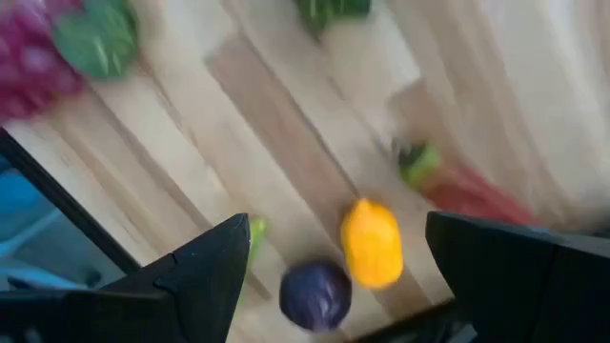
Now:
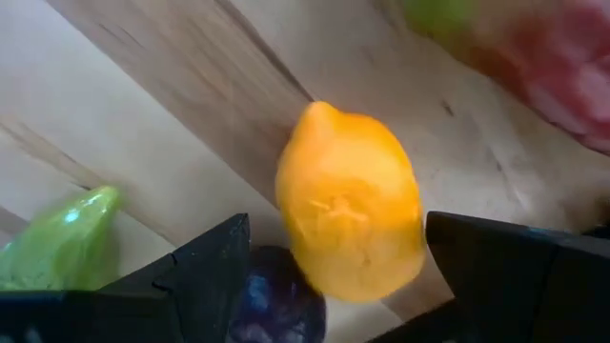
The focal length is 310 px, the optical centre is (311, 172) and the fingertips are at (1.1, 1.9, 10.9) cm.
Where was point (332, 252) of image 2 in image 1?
[363, 262]
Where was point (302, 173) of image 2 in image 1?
[355, 230]
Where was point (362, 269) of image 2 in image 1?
[374, 270]
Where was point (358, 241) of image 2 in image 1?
[373, 257]
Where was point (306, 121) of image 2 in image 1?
[357, 205]
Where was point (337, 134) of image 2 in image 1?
[370, 214]
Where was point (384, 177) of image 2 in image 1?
[386, 232]
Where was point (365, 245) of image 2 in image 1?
[376, 259]
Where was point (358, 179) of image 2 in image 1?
[376, 231]
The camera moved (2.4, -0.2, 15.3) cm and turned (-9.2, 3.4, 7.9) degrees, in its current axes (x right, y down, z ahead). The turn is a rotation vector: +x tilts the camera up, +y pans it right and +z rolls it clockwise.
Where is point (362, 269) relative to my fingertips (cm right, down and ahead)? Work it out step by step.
Match in image 1: (374, 270)
Lens distortion: small
Corrected for the turn = (374, 270) rotated by (9.2, -3.4, -7.9) degrees = (362, 209)
Disparity in y = 209 - 269 = -60 px
Pixels from centre = 209 - 172 = 37 px
Depth = (focal length * move down - pixels from centre * move ahead) / disparity = (310 * (-0.2) - 37 * 15.3) / (-60) = (-62 - 566.1) / (-60) = -628.1 / (-60) = 10.5 cm
Right of the camera = (x - centre x) * depth / focal length = (362 - 311) * 10.5 / 310 = 1.7 cm
Down from the camera = (y - centre y) * depth / focal length = (269 - 172) * 10.5 / 310 = 3.3 cm
Offset = (right, down, depth) - fingertips = (1.7, 3.3, 10.5) - (1.1, 1.9, 10.9) = (0.6, 1.4, -0.4) cm
Between the fingers? maybe
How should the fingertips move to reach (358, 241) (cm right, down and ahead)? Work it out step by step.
Match in image 1: (373, 257)
Lens distortion: small
Corrected for the turn = (373, 257) rotated by (9.2, -3.4, -7.9) degrees = (360, 197)
Disparity in y = 197 - 241 = -44 px
Pixels from centre = 197 - 172 = 25 px
Depth = (focal length * move down - pixels from centre * move ahead) / disparity = (310 * (-0.2) - 25 * 15.3) / (-44) = (-62 - 382.5) / (-44) = -444.5 / (-44) = 10.1 cm
Right of the camera = (x - centre x) * depth / focal length = (358 - 311) * 10.1 / 310 = 1.5 cm
Down from the camera = (y - centre y) * depth / focal length = (241 - 172) * 10.1 / 310 = 2.2 cm
Offset = (right, down, depth) - fingertips = (1.5, 2.2, 10.1) - (1.1, 1.9, 10.9) = (0.4, 0.3, -0.8) cm
Between the fingers? yes
